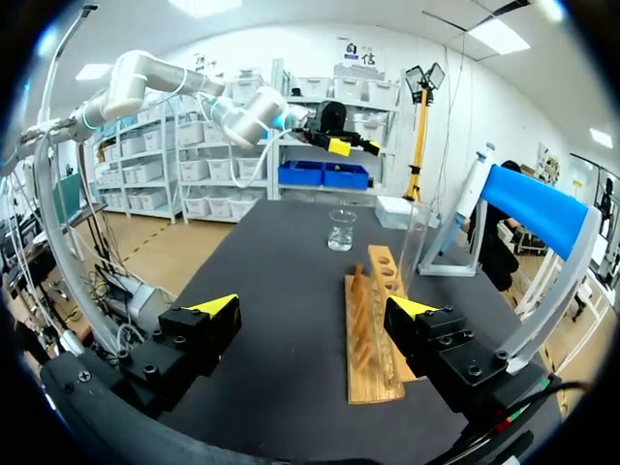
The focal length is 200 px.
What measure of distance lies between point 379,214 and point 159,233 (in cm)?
241.8

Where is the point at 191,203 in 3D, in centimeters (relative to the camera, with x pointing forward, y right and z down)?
(208.1, -143.8, -26.0)

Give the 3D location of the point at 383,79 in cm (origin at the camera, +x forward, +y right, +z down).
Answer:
(183.9, 80.5, -170.5)

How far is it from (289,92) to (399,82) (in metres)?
1.15

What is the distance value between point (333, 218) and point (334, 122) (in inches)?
8.77

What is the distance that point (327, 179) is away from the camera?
1.83 m

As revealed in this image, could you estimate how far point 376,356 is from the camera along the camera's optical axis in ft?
0.73

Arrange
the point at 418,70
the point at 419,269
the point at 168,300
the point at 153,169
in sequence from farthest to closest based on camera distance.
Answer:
the point at 153,169 → the point at 418,70 → the point at 168,300 → the point at 419,269

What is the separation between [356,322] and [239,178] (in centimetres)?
209.8

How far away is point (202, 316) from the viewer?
69mm

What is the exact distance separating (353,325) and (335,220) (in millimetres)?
242

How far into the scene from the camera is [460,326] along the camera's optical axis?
0.195 feet

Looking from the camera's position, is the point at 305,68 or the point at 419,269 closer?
the point at 419,269

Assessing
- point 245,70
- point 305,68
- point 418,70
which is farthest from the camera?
point 305,68

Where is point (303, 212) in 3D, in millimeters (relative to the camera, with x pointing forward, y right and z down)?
(696, -35, -46)

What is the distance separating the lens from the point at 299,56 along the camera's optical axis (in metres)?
1.79

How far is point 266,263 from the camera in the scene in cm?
42.3

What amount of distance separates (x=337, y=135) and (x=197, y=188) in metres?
2.52

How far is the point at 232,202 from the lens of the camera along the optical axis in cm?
201.7

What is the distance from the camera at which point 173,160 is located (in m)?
2.17

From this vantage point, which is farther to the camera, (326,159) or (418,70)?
(326,159)

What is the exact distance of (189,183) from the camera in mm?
1985

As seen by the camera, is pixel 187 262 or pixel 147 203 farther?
pixel 147 203
